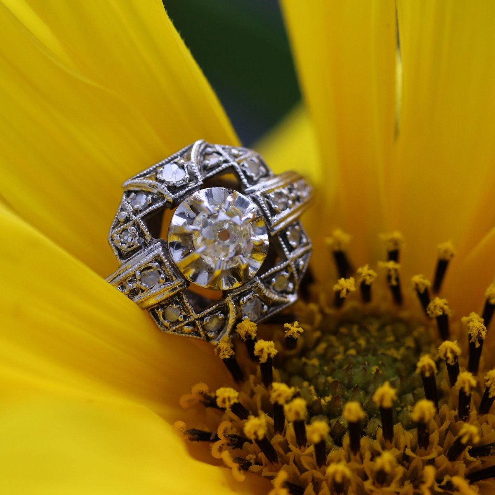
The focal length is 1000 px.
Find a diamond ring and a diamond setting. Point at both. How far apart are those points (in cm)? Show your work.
Diamond ring: pixel (210, 240), depth ≈ 6.3 cm
Diamond setting: pixel (218, 238), depth ≈ 6.3 cm
Offset in the image plane ≈ 0.0 cm
Depth offset = 6.3 - 6.3 = 0.0 cm
Total distance = sqrt(offset in the image plane^2 + depth offset^2) = sqrt(0.0^2 + 0.0^2) = 0.0 cm
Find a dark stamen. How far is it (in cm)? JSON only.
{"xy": [439, 274], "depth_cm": 7.0}
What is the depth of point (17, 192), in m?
0.061
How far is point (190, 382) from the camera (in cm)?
6.6
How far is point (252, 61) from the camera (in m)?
0.093
